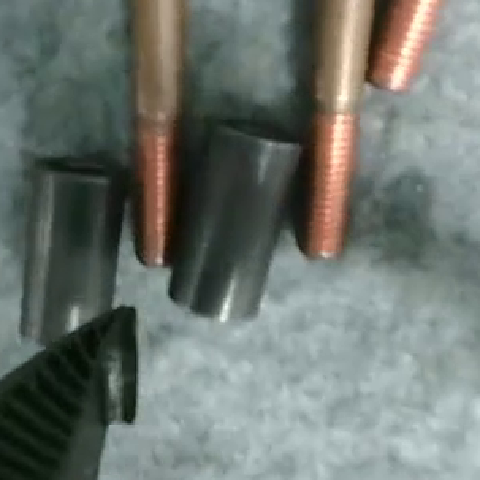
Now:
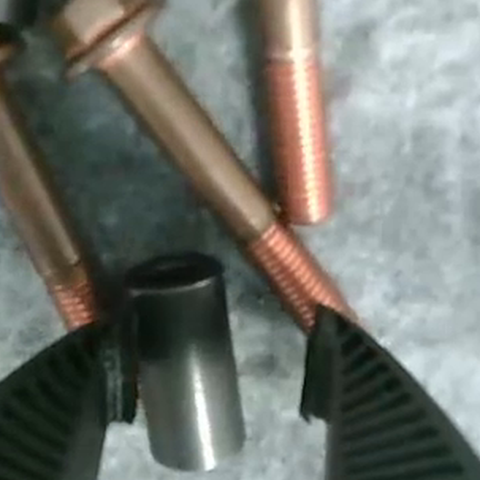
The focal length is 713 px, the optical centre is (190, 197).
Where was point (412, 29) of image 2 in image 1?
out of view
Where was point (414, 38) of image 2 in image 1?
out of view
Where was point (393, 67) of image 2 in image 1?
out of view
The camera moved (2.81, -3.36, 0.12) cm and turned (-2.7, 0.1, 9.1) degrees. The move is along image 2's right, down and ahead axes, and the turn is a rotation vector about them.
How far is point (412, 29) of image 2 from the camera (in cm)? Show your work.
Match in image 1: out of view, so can't triangulate
Depth ~ 11.3 cm
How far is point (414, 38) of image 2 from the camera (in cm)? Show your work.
Match in image 1: out of view, so can't triangulate
Depth ~ 11.4 cm
